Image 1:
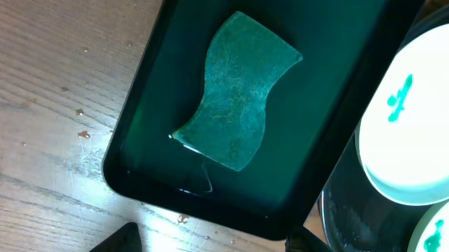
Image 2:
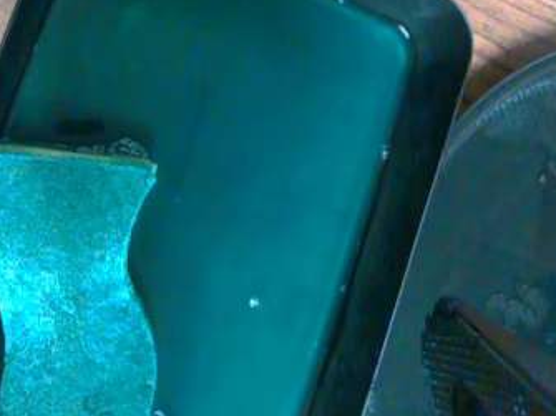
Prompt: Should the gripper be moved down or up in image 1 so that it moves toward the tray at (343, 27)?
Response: up

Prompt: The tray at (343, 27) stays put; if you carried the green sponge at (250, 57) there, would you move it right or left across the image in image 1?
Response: right

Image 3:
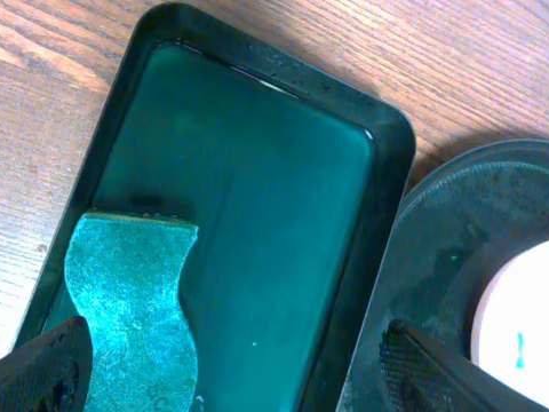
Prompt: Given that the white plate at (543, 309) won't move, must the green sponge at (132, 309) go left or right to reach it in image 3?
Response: right

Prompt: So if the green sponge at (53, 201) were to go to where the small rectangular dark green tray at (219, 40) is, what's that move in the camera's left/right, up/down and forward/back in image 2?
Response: 6.4 cm to the right, then 7.0 cm up, then 4.7 cm forward

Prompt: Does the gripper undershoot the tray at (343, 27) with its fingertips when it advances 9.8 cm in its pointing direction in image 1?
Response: yep

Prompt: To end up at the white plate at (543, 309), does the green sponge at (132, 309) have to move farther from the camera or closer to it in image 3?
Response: farther

